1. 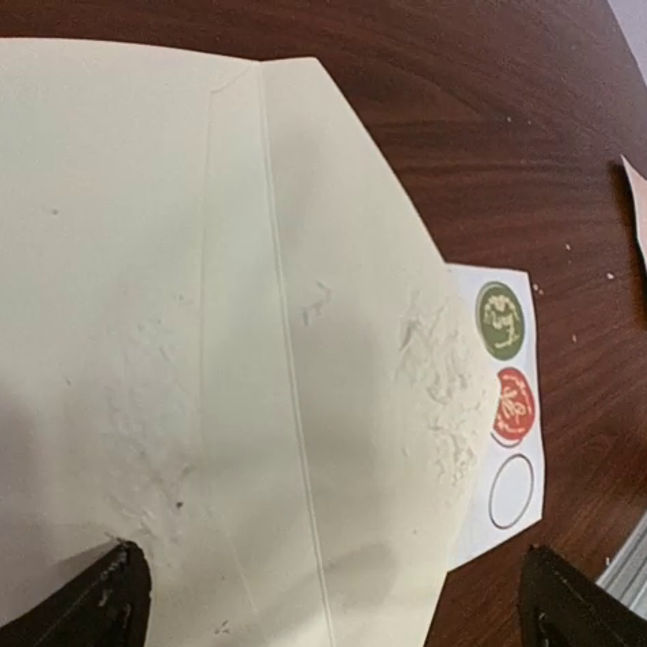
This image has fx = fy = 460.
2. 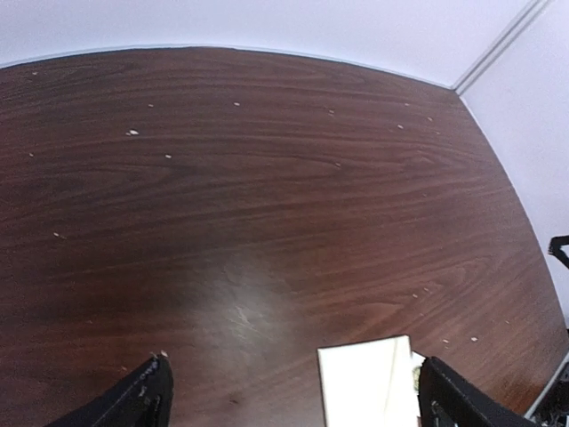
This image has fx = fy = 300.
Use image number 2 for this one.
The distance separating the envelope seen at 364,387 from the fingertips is 8.6 in.
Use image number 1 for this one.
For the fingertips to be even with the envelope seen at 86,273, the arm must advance 1.2 in.
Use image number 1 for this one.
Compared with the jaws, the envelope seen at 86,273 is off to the left.
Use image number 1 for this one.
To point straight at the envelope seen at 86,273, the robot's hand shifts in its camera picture up.
